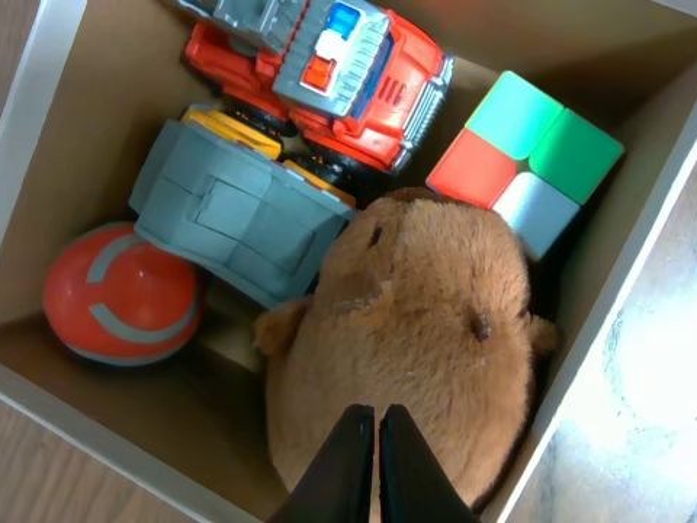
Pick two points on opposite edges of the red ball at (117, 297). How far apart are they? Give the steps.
Actual size ≈ 5.6 cm
Endpoints: (58, 257), (185, 344)
Apparent size = √((185 - 58)² + (344 - 257)²) = 154 px
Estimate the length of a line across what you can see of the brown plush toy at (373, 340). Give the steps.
Actual size ≈ 9.1 cm
Endpoints: (254, 330), (536, 355)
Apparent size = √((536 - 254)² + (355 - 330)²) = 283 px
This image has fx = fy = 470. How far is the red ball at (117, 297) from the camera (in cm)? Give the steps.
Depth = focal length × actual size / apparent size = 470 × 5.6 / 154 = 17.1 cm
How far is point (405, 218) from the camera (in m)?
0.140
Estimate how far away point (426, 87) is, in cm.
18.4
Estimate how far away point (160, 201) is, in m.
0.163
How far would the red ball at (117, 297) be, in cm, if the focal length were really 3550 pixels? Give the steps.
Depth = focal length × actual size / apparent size = 3550 × 5.6 / 154 = 129.1 cm
